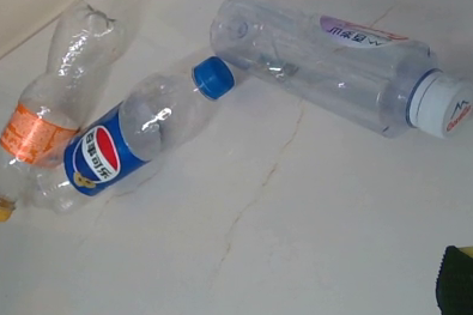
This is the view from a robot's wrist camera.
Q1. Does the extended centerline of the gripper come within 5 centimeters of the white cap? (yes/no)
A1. No

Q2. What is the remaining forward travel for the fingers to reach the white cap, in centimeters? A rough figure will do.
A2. 14 centimeters

